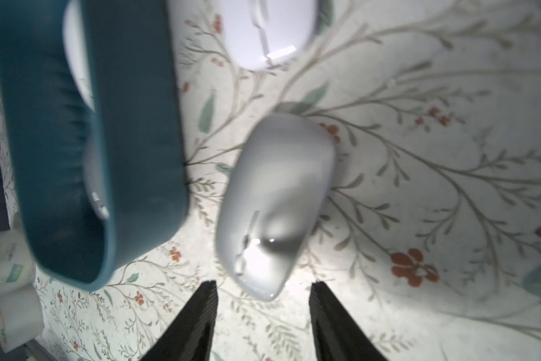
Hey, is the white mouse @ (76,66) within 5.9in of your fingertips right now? nope
